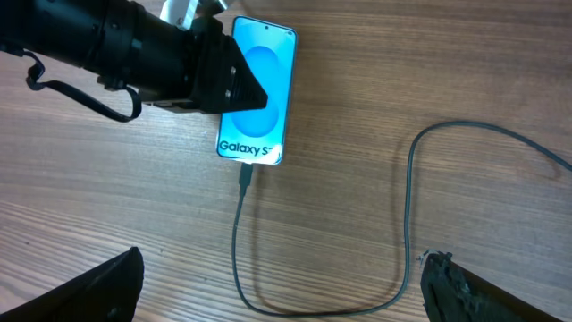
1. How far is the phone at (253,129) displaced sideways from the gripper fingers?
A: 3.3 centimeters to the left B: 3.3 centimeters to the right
A: 3.3 centimeters to the left
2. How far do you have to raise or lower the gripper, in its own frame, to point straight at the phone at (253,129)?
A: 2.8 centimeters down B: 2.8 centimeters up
A: 2.8 centimeters down
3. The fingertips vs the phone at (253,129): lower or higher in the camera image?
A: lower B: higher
A: lower
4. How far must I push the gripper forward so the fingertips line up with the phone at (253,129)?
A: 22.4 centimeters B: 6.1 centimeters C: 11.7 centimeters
A: 22.4 centimeters
